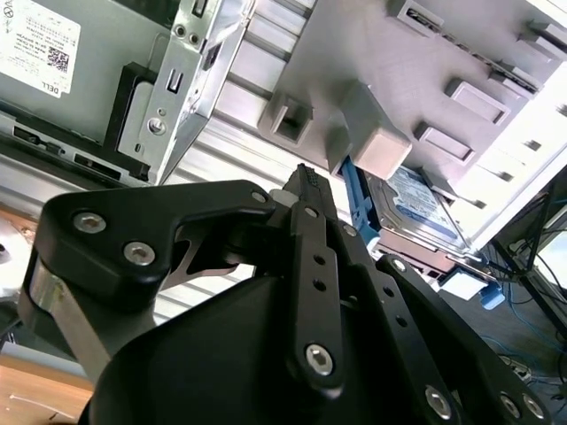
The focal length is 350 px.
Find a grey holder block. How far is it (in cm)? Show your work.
Location: (459, 90)
Edge pixels: (449, 84), (505, 118)
Apparent span = √((505 − 449)² + (118 − 84)²) = 66 px
Real span ≈ 6.3 cm
Distance from the camera = focal length × real span ÷ apparent span = 350 × 6.3 ÷ 66 = 33.4 cm
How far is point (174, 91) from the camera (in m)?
0.174
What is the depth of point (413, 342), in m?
0.078
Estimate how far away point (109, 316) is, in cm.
7.1
